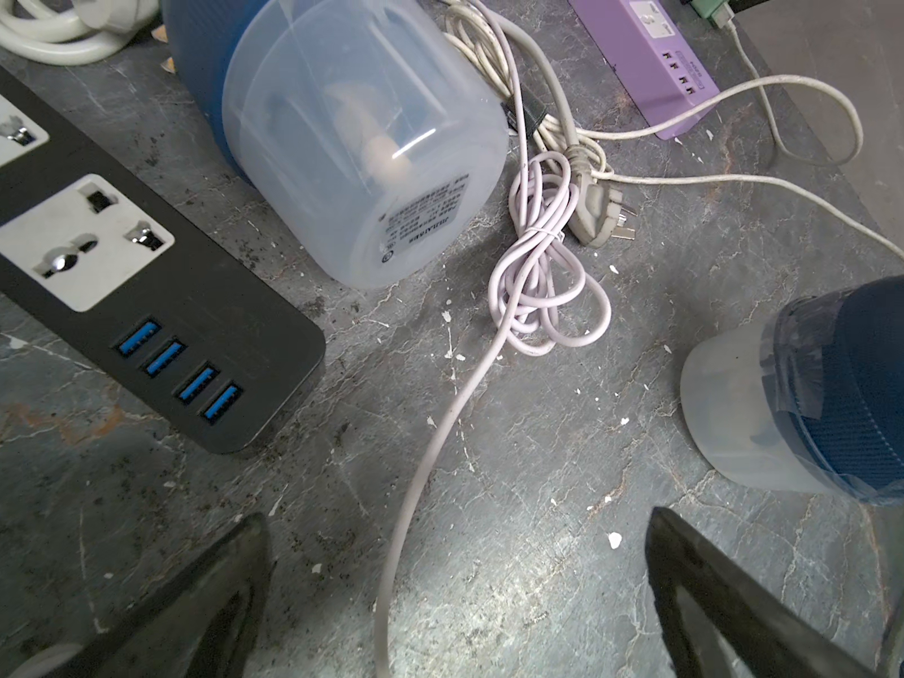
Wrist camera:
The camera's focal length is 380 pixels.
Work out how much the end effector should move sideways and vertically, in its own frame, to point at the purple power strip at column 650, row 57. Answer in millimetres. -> right: 145; up: 127
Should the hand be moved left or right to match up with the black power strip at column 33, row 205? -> left
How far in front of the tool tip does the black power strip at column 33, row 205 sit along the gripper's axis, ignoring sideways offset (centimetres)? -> 5.7
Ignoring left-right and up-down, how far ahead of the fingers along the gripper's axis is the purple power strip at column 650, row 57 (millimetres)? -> 278
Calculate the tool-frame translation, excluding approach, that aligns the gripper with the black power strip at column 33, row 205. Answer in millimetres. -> left: 131; up: 66
